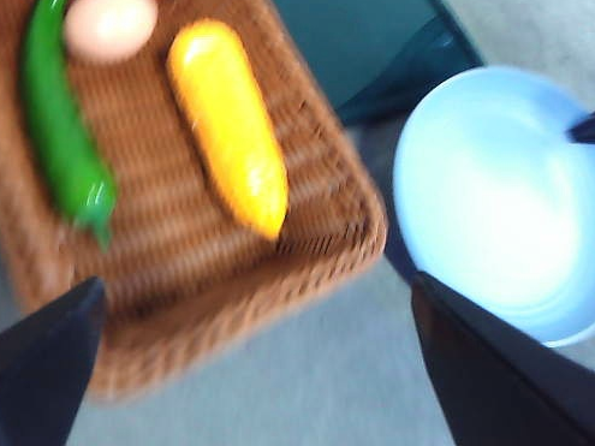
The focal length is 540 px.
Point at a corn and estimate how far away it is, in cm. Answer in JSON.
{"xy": [226, 147], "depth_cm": 31.7}
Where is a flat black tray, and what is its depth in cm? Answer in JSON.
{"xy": [360, 27], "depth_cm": 49.1}
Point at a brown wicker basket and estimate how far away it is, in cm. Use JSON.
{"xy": [167, 290], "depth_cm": 30.3}
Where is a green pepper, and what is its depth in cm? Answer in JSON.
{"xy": [60, 122], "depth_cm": 29.0}
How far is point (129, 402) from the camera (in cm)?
28.0
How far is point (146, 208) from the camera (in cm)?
32.0
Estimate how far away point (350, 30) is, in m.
0.48
